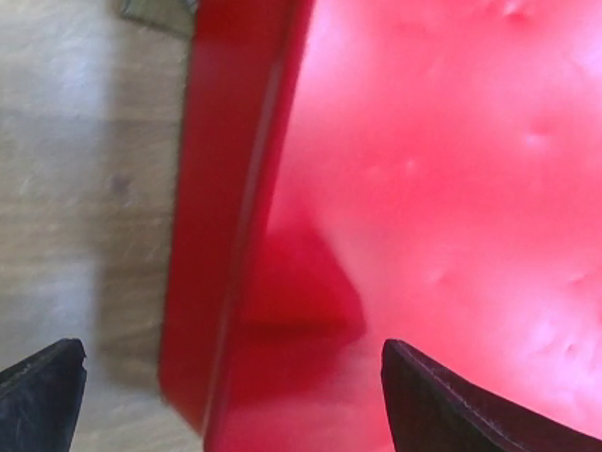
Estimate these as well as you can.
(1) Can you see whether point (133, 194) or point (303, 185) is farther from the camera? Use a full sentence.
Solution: Seen from the camera, of point (133, 194) and point (303, 185) the further one is point (133, 194).
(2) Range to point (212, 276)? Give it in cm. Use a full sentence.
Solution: The picture puts point (212, 276) at a depth of 16.9 centimeters.
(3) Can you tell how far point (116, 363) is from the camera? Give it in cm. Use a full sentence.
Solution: From the viewpoint of this photo, point (116, 363) is 19.7 centimeters away.
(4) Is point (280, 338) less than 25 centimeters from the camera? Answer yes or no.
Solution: Yes
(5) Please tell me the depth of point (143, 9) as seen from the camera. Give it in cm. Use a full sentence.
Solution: The distance from the camera to point (143, 9) is 18.1 centimeters.
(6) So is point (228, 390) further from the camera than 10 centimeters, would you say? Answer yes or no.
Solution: Yes
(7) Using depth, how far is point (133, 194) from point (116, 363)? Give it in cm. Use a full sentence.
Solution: The straight-line distance between point (133, 194) and point (116, 363) is 6.2 centimeters.
